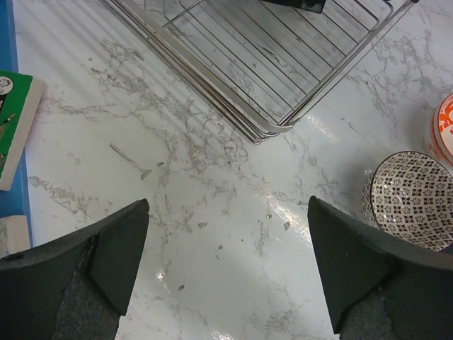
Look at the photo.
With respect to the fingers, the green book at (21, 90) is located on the left.
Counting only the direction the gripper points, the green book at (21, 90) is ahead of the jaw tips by 183 millimeters.
